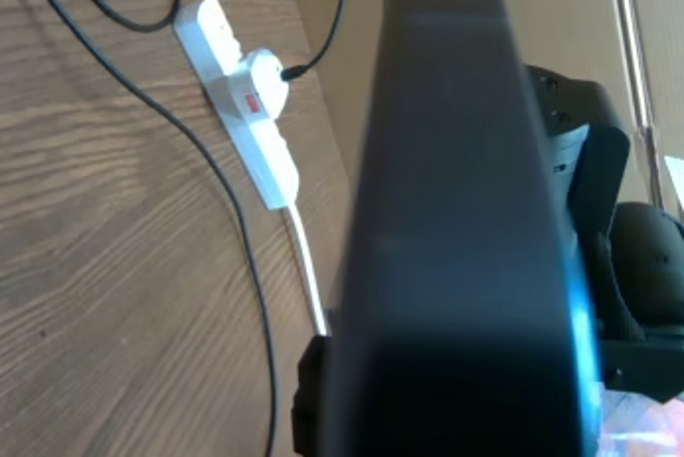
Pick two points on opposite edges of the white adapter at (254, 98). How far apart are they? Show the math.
Actual span ~ 19.3 cm
Endpoints: (202, 1), (298, 181)
Span in pixels = sqrt((298 - 202)**2 + (181 - 1)**2) = 204 px
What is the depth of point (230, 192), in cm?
54.8
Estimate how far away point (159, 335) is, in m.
0.409
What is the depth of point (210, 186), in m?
0.525
